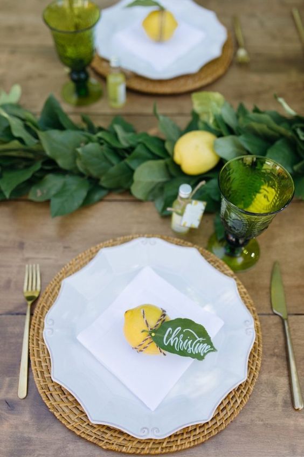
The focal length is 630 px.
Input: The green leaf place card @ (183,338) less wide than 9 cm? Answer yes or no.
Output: yes
